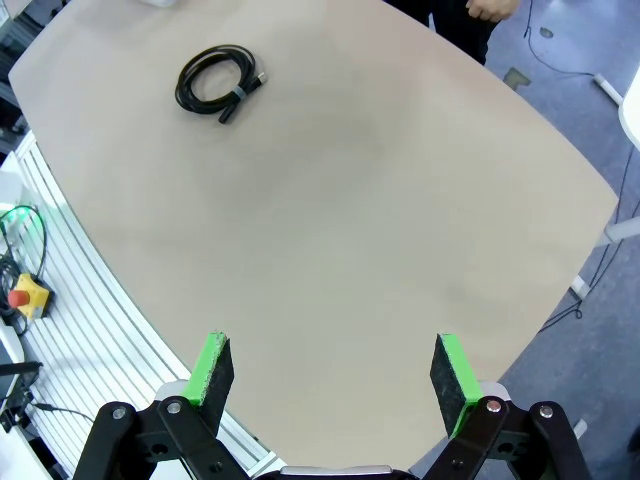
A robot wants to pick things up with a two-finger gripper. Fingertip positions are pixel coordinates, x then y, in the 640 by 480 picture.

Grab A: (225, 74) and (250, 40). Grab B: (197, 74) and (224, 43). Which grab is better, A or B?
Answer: A

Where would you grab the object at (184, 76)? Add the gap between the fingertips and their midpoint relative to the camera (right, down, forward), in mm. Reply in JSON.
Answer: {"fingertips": [[232, 72], [260, 55]], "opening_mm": 49, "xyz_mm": [-115, -281, 495]}

